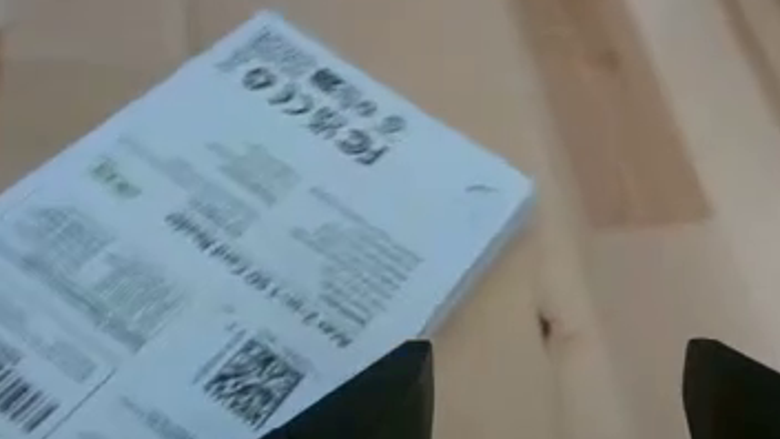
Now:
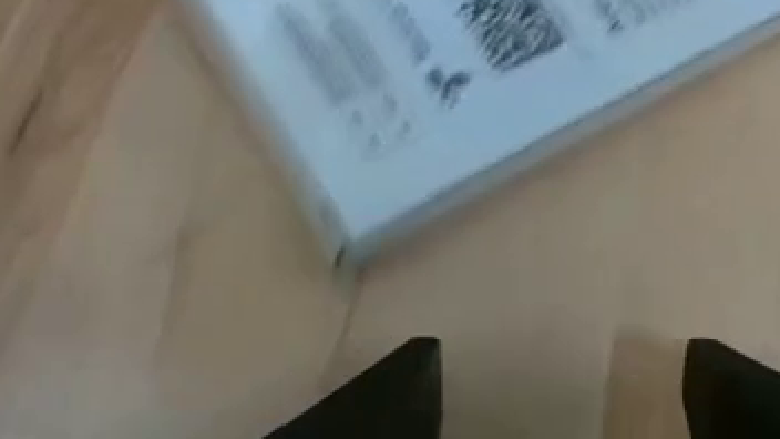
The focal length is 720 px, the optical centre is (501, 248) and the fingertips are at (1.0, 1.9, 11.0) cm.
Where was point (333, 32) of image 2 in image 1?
out of view
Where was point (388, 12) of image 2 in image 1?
[144, 421]
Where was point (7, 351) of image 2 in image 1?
out of view
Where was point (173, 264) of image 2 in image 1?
out of view
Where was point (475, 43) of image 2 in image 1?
[229, 414]
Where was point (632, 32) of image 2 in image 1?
[359, 339]
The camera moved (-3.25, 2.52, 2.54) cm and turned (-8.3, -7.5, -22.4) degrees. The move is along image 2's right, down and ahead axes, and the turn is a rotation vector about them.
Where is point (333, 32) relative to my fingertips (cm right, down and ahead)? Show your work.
Match in image 1: out of view, so can't triangulate
Depth by eye ≈ 10.7 cm
Right of the camera = (x - centre x) * depth / focal length = (333 - 501) * 10.7 / 720 = -2.5 cm
Down from the camera = (y - centre y) * depth / focal length = (32 - 248) * 10.7 / 720 = -3.2 cm
Offset = (right, down, depth) - fingertips = (-2.5, -3.2, 10.7) - (1.0, 1.9, 11.0) = (-3.5, -5.1, -0.3) cm
Would the fingertips close on that exact spot? no
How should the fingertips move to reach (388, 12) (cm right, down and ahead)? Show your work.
Match in image 1: (144, 421)
Lens distortion: small
Corrected for the turn = (144, 421) rotated by (8.3, 7.5, 22.4) degrees = (240, 189)
Disparity in y = 189 - 12 = 177 px
Pixels from centre = 189 - 248 = -59 px
Depth = (focal length * move down - pixels from centre * move ahead) / disparity = (720 * 2.52 - (-59) * 2.54) / 177 = (1814.4 - (-149.86)) / 177 = 1964.26 / 177 = 11.1 cm
Right of the camera = (x - centre x) * depth / focal length = (388 - 501) * 11.1 / 720 = -1.7 cm
Down from the camera = (y - centre y) * depth / focal length = (12 - 248) * 11.1 / 720 = -3.6 cm
Offset = (right, down, depth) - fingertips = (-1.7, -3.6, 11.1) - (1.0, 1.9, 11.0) = (-2.7, -5.5, 0.1) cm
Would the fingertips close on that exact spot? no
